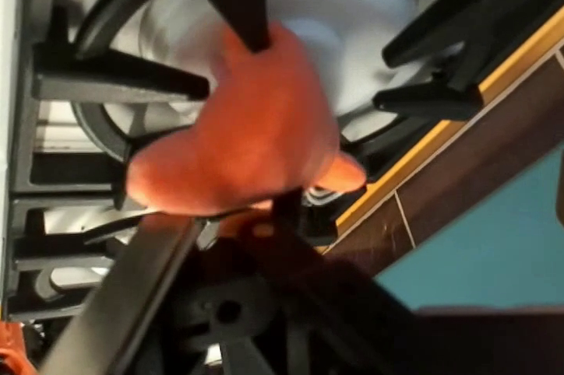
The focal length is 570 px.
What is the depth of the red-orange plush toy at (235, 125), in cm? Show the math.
True size: about 3.6 cm
Edges: (222, 50), (250, 206)
Size in pixels = sqrt((250 - 222)^2 + (206 - 50)^2) = 158 px
Distance from the camera = focal length * true size / size in pixels = 570 * 3.6 / 158 = 13.0 cm
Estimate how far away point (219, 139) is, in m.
0.124
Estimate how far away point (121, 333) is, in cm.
8.7
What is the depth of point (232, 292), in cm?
10.1
